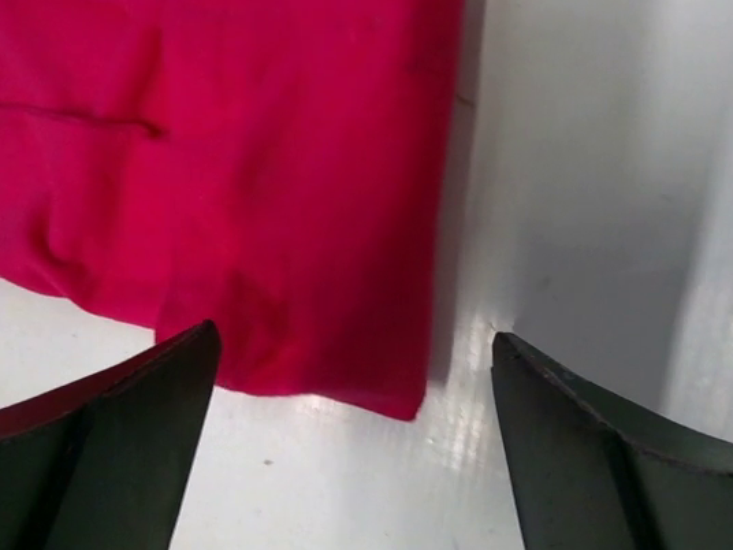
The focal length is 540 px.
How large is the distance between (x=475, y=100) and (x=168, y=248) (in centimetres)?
12.6

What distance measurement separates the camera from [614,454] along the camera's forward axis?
0.238 ft

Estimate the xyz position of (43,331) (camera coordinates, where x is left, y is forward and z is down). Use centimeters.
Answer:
(15.8, 26.1, 2.8)

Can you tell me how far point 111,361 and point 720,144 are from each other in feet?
0.796

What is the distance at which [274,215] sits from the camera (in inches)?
6.79

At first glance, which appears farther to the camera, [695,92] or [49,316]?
[49,316]

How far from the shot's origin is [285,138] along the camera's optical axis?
169 mm

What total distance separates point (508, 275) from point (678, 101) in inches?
2.50

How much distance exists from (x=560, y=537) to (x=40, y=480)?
0.273 ft

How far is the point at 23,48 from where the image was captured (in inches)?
9.24

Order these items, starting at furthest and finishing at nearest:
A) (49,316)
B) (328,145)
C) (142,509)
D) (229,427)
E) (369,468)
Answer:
(49,316)
(229,427)
(369,468)
(328,145)
(142,509)

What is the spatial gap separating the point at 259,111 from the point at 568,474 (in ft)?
0.453

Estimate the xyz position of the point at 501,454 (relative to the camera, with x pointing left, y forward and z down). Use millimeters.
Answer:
(-42, 166, 56)

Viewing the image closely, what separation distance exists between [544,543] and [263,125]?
0.139 meters

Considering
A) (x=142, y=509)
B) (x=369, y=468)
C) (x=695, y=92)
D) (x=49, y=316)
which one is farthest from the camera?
(x=49, y=316)

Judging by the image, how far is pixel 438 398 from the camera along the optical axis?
173 mm

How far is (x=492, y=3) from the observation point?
15.3 cm

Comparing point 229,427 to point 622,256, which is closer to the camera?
point 622,256

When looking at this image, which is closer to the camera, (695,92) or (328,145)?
(695,92)

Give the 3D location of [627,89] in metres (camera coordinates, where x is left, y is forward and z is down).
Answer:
(-0.069, 0.140, -0.049)

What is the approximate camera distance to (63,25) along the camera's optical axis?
0.221m

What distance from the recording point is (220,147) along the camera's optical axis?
0.177m

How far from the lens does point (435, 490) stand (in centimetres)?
17.7
